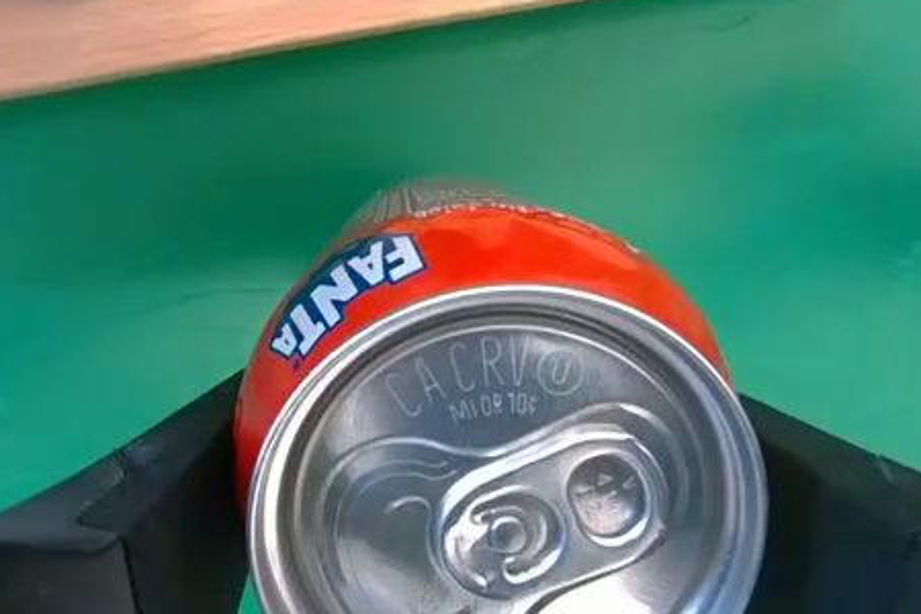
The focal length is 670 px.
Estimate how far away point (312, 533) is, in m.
0.07
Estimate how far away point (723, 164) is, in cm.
22.5
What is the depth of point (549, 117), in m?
0.21
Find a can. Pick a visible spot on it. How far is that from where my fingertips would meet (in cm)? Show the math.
Where the fingertips would meet: pixel (474, 401), depth ≈ 11.0 cm
Can: pixel (504, 481), depth ≈ 6.8 cm
Ahead = object depth − fingertip depth = 6.8 − 11.0 = -4.2 cm
Right of the fingertips ≈ -0.1 cm
Down from the fingertips ≈ 0.1 cm
Straight-line distance = √(ahead² + right² + down²) = √((-4.2)² + (-0.1)² + 0.1²) = 4.2 cm
